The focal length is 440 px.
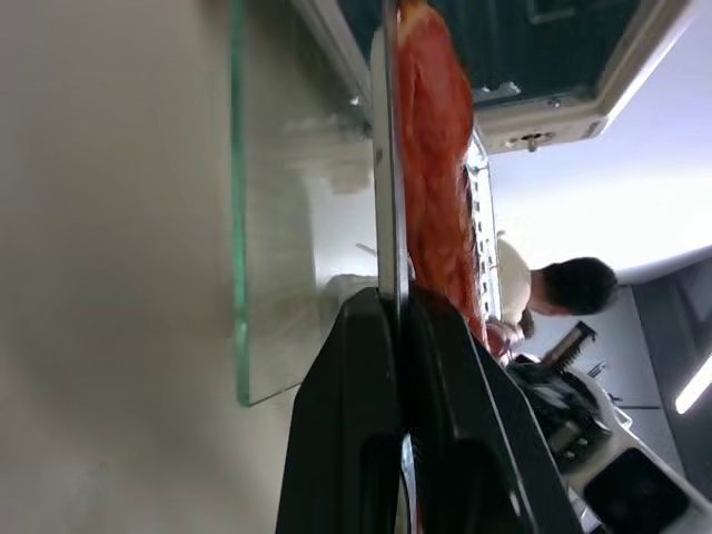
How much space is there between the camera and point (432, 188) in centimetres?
11.1

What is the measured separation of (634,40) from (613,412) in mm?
206

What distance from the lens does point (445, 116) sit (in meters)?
0.108

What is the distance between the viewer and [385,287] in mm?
89

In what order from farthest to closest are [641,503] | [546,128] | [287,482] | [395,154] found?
1. [546,128]
2. [641,503]
3. [395,154]
4. [287,482]

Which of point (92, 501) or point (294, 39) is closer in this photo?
point (92, 501)

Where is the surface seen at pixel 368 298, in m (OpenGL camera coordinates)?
(0.002, -0.006, -0.086)

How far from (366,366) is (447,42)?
0.088 meters

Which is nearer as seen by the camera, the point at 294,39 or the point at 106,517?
the point at 106,517

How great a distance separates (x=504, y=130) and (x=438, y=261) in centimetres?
26.4

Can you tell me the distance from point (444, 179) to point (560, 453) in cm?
18.8

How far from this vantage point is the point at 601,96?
0.303 m

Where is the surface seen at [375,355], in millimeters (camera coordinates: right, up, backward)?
(3, -14, -69)

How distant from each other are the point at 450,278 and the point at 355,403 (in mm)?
62

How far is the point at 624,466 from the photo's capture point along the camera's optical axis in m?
0.218

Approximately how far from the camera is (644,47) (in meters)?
0.239

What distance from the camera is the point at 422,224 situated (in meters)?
0.110

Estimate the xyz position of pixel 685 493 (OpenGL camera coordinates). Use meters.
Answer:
(0.158, -0.108, -0.208)

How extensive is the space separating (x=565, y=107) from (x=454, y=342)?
1.002 ft

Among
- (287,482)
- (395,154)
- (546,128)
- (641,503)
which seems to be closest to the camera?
(287,482)

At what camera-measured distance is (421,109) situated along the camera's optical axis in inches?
4.15

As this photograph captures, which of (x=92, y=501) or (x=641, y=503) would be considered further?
(x=641, y=503)

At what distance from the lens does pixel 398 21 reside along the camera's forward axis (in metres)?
0.104
